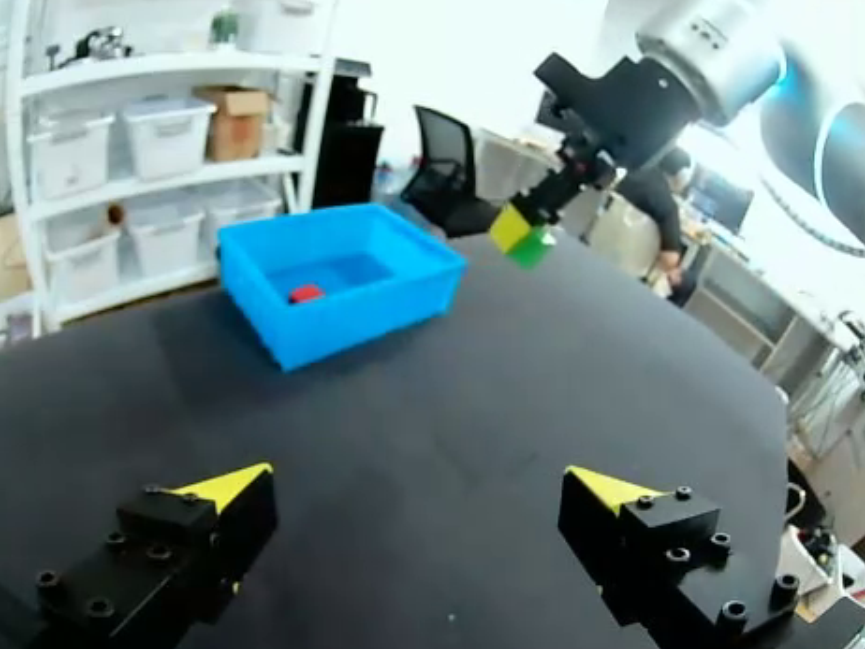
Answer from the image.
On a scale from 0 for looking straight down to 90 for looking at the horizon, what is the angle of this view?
about 56°

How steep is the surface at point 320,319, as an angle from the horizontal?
about 86°

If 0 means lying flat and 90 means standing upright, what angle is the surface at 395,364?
about 0°

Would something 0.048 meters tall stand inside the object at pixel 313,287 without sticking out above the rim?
yes

